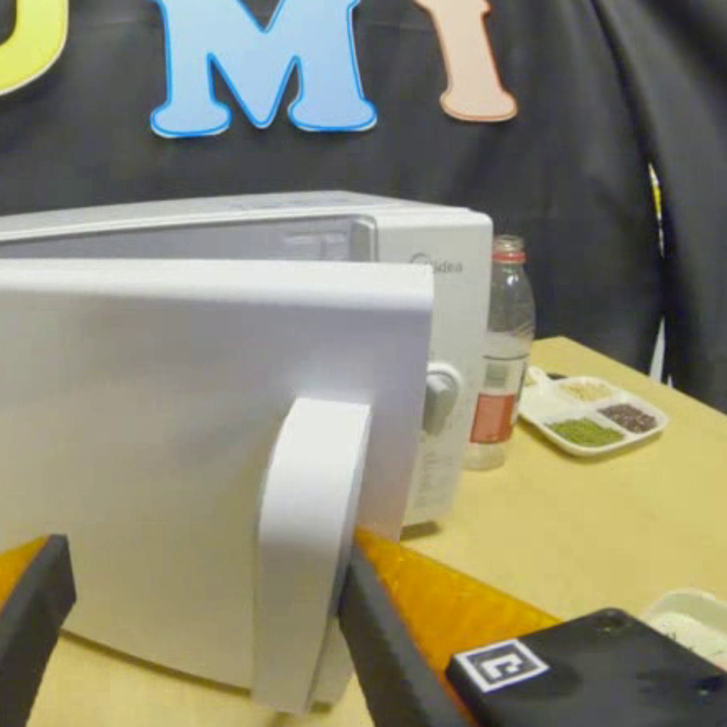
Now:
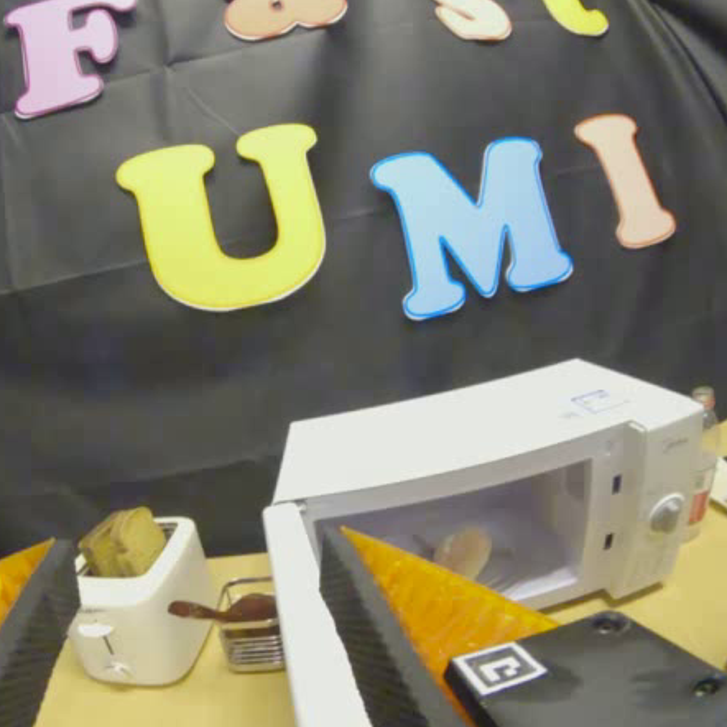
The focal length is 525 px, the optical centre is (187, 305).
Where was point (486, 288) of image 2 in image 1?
[259, 117]
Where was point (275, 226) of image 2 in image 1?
[14, 22]
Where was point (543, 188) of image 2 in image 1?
[354, 33]
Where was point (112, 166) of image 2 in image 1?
out of view
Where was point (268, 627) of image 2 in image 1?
out of view
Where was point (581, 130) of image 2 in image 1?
out of view
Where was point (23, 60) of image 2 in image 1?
out of view
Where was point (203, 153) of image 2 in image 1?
out of view
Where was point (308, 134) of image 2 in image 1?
out of view
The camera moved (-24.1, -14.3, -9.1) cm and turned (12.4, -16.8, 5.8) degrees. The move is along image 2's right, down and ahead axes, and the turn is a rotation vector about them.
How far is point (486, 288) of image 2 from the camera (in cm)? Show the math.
Same point in image 1: (259, 117)
Lens distortion: too large to triangulate
Depth by eye ≈ 84.0 cm
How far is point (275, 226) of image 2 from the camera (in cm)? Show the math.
Same point in image 1: (14, 22)
Lens distortion: too large to triangulate
Depth by eye ≈ 90.9 cm
